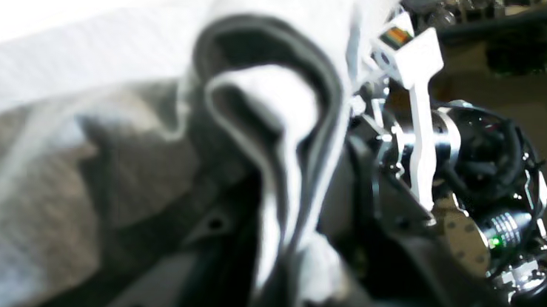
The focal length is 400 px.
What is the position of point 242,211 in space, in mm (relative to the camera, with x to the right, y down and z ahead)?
(-7, 13, 90)

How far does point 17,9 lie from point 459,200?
28.1 centimetres

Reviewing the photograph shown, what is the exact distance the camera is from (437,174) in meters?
0.279

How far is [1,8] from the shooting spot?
0.153m

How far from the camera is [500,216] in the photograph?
0.954 feet

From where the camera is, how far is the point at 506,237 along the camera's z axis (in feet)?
0.954

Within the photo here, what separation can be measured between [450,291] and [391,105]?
221 millimetres

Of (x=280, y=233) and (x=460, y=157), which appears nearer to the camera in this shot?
(x=280, y=233)

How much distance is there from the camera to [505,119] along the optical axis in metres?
0.288

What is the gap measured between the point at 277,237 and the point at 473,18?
99.4 centimetres

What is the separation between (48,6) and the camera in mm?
167

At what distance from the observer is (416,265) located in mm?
71

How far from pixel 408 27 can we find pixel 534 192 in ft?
0.544

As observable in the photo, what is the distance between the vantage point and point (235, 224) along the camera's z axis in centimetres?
8.5

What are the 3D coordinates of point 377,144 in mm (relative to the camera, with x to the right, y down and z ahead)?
(64, -5, 243)

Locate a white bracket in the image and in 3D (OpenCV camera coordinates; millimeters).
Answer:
[426,120], at (97, -21, 247)
